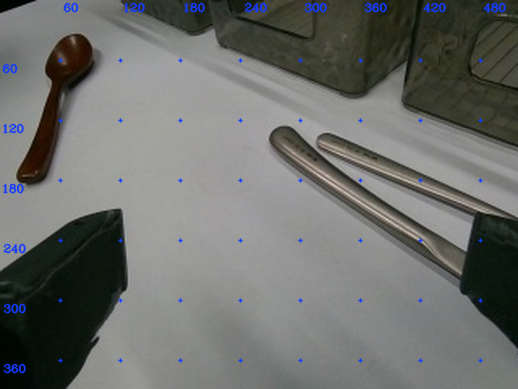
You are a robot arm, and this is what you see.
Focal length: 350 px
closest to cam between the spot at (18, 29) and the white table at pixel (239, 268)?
The white table at pixel (239, 268).
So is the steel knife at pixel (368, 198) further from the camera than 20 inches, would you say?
No.
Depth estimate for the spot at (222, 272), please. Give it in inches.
6.2 inches.
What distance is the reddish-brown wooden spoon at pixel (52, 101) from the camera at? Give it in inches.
10.4 inches.
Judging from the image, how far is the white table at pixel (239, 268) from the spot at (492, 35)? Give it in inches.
9.7 inches.
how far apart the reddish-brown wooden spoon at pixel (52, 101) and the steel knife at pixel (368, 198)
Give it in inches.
9.5 inches.
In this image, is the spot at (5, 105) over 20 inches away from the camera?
No.
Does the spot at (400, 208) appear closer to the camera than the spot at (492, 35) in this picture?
Yes.
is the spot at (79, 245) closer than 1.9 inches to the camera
No.
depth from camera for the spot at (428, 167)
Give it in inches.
7.1 inches.
